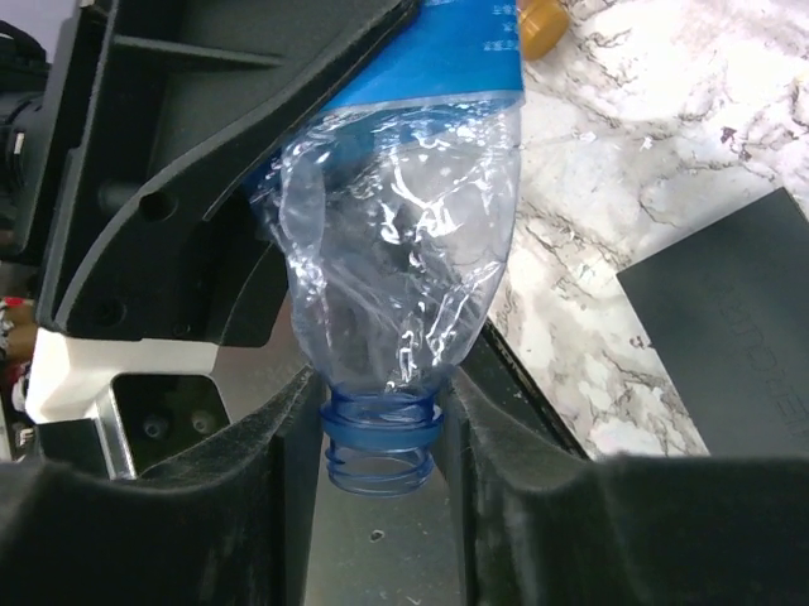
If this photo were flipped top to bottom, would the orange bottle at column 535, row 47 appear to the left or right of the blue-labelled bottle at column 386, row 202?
right
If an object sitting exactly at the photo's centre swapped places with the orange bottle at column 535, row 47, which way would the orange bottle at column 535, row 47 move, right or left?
left
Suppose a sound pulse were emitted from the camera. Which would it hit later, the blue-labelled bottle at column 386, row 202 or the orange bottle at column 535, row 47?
the orange bottle
